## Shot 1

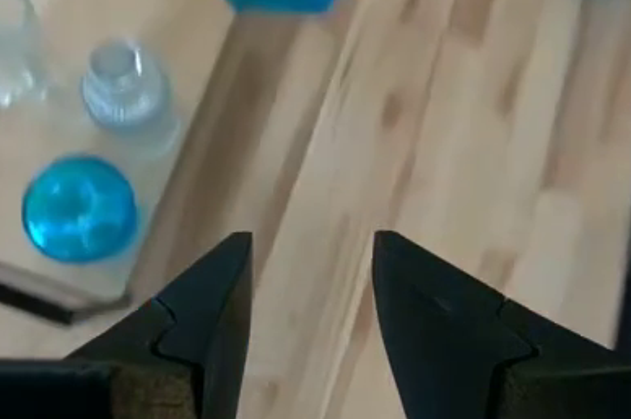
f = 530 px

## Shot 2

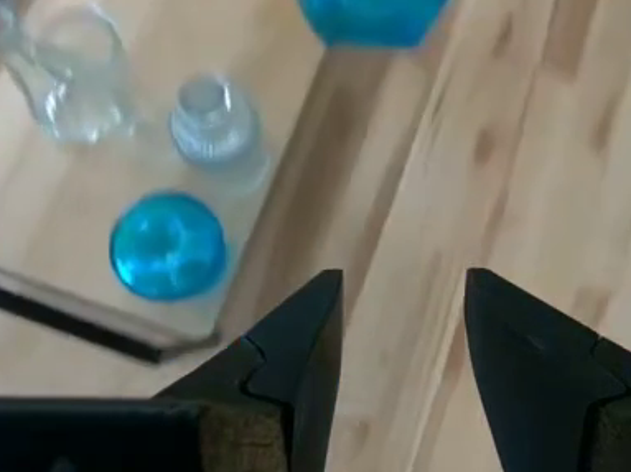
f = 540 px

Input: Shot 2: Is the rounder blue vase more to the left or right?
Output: left
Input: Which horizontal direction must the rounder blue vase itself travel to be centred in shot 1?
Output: right
